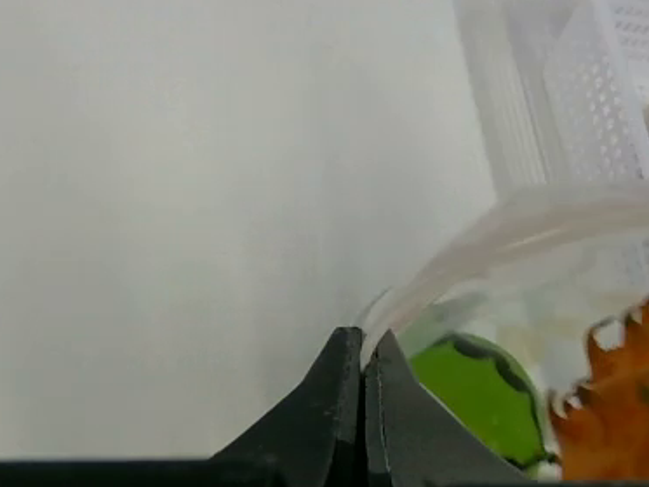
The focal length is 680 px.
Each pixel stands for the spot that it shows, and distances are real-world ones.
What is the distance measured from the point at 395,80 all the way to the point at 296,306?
18.7cm

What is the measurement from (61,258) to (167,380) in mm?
84

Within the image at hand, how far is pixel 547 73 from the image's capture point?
527mm

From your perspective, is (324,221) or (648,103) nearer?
(324,221)

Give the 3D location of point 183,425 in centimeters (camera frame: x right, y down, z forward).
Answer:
(-7.3, 9.5, 35.6)

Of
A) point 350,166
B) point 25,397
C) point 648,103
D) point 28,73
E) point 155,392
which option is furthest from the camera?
point 648,103

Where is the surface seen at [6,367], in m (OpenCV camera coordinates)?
(-0.154, 0.061, 0.335)

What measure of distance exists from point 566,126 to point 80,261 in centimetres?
35.2

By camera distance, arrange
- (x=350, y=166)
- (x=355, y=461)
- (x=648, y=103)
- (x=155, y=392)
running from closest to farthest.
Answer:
(x=355, y=461) < (x=155, y=392) < (x=350, y=166) < (x=648, y=103)

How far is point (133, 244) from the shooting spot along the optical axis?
14.84 inches

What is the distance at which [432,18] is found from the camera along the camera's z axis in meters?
0.52

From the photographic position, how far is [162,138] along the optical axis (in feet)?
1.32

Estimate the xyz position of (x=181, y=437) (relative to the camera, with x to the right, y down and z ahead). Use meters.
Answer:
(-0.074, 0.101, 0.353)

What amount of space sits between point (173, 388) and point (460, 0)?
371mm

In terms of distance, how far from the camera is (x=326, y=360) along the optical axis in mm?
120

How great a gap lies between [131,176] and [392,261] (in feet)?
0.54

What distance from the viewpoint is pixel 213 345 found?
0.37 meters

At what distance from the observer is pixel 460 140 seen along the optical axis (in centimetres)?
48.7

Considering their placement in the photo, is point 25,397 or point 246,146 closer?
point 25,397

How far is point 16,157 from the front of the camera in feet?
1.21

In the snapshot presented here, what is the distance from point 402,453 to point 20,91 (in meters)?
0.37

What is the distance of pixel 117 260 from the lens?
0.37 m

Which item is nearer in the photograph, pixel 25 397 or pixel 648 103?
pixel 25 397
